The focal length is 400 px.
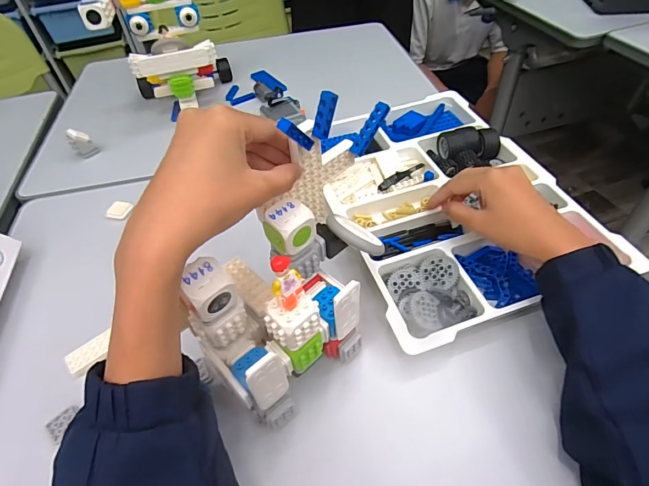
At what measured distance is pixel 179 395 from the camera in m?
0.223

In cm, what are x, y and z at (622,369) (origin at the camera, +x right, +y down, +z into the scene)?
(21.9, 9.3, 29.1)

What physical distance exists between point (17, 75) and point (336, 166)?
4.354ft

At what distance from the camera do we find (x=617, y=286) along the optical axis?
0.309 m

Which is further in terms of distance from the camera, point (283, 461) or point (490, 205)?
point (490, 205)

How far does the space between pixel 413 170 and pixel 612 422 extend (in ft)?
1.140

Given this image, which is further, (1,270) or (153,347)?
(1,270)

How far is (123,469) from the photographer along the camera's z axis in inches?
7.96

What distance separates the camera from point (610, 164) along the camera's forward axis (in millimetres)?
1622

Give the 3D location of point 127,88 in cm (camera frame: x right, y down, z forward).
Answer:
(-40.7, -31.9, 82.0)

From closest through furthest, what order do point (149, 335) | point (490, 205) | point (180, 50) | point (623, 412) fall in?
point (149, 335) → point (623, 412) → point (490, 205) → point (180, 50)

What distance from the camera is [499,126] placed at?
3.965 feet

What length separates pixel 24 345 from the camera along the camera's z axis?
412 mm

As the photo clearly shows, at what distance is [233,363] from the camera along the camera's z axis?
1.017 ft

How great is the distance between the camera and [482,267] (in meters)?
0.417

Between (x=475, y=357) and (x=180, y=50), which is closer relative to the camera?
(x=475, y=357)

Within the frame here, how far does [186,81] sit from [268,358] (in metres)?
0.554

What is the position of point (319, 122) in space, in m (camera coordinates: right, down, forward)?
(-0.003, -0.085, 0.282)

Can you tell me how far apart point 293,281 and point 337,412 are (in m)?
0.150

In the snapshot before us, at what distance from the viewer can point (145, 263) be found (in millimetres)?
206

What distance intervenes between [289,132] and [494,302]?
269mm

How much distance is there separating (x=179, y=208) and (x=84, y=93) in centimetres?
77.8

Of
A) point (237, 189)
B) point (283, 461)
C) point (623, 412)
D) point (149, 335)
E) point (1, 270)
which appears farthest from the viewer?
point (1, 270)
